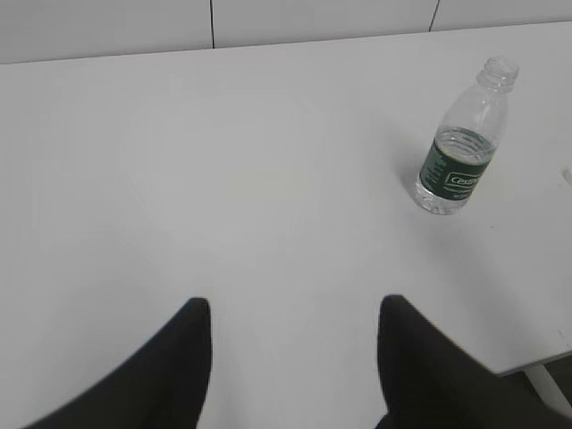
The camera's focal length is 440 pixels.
the bottle at (471, 129) left or right of hand:
Right.
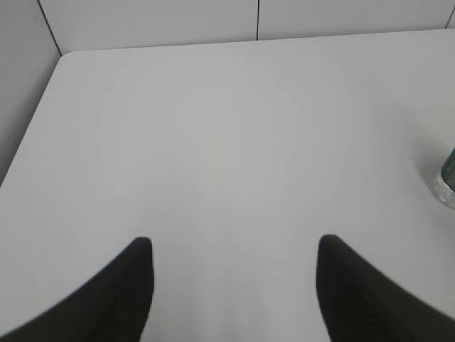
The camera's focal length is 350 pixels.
the bottle at (444, 182) left or right of hand:
Right.
